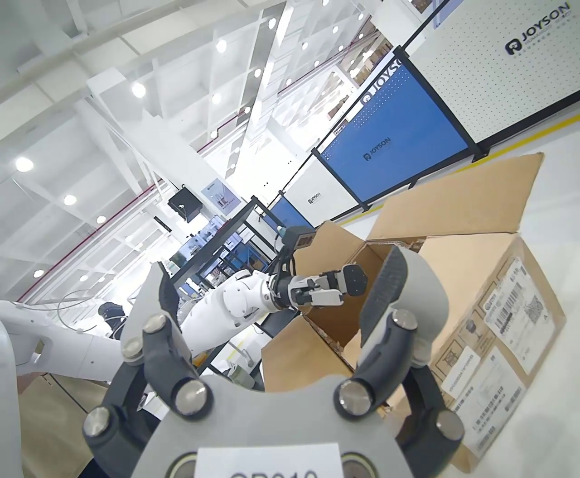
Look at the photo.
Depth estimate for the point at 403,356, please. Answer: roughly 2.7 inches
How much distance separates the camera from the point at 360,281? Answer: roughly 15.4 inches
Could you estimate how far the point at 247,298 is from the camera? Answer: roughly 17.4 inches
